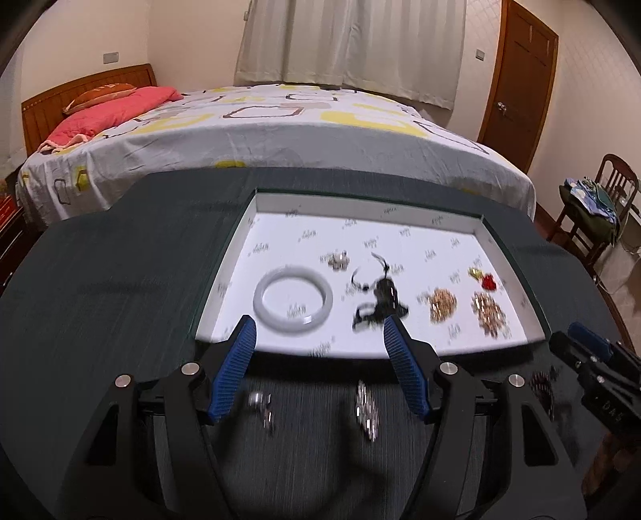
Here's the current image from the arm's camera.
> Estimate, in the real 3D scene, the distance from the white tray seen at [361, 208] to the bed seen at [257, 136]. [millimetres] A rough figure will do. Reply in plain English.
Somewhere around 318 mm.
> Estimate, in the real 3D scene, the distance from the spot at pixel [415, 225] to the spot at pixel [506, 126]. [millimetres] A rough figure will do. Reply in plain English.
Somewhere around 2319 mm.
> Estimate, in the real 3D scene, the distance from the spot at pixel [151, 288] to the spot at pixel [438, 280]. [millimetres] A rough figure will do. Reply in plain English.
Somewhere around 307 mm.
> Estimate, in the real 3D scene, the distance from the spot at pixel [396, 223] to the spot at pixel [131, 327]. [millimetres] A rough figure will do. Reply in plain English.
Somewhere around 335 mm.
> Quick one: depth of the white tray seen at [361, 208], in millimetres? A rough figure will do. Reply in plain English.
312 mm, roughly.
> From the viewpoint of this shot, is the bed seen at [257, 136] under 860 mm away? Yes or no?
Yes.
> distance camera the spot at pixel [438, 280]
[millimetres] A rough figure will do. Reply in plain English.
The camera is 251 mm from the spot at pixel [438, 280].
